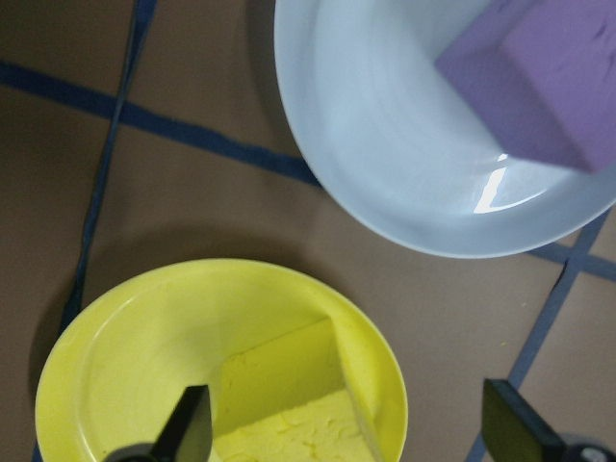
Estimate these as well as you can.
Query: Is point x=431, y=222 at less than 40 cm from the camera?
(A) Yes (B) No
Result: A
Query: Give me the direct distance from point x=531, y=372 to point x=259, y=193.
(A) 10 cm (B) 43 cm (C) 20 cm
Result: C
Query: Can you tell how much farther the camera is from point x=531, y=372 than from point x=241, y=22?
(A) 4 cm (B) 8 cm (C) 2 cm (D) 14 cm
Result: B
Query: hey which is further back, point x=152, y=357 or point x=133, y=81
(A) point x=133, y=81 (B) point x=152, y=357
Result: B
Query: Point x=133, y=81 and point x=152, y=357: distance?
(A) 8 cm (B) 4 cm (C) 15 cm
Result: C
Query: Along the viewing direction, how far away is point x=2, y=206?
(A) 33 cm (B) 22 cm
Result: B
